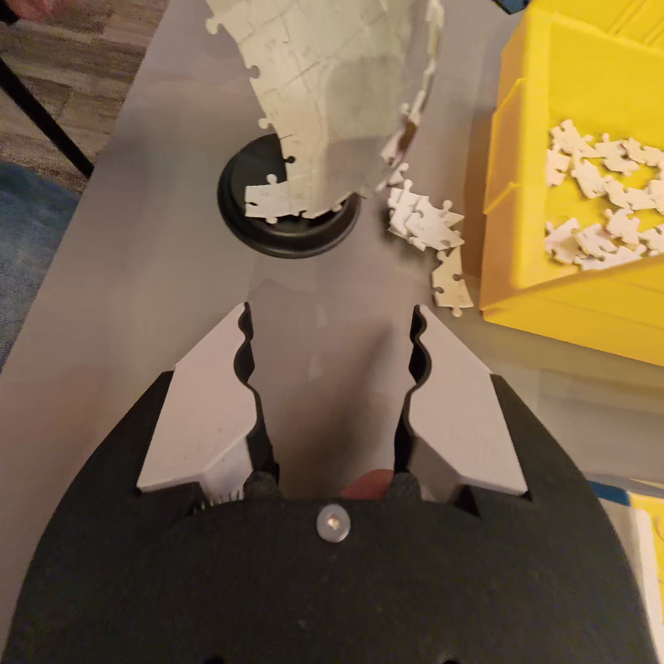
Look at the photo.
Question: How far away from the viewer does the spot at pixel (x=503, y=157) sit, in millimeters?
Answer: 159 mm

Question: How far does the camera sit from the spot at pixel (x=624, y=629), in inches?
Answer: 1.6 in

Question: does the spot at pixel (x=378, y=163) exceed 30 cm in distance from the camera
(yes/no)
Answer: no

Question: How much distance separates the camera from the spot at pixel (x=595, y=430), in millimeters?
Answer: 165 mm

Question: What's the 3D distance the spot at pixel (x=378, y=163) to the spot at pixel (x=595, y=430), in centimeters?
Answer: 19.7 cm

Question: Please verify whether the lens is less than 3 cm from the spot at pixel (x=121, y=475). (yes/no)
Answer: no

